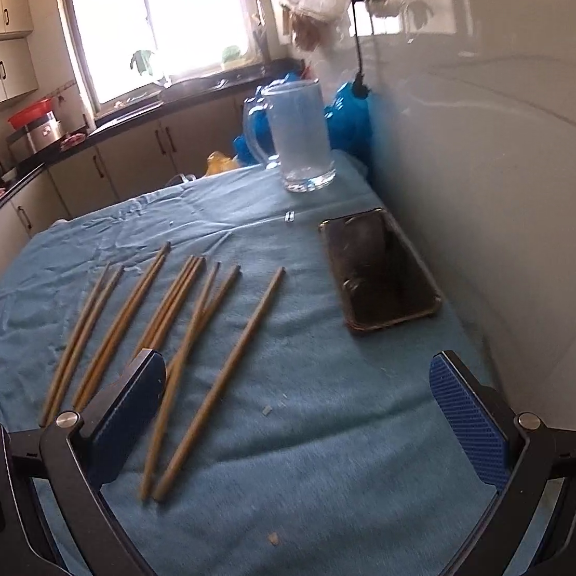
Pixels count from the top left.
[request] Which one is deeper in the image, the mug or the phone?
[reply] The mug is further.
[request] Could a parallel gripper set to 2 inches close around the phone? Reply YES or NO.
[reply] NO
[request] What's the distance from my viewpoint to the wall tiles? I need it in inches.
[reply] It's about 8.6 inches away.
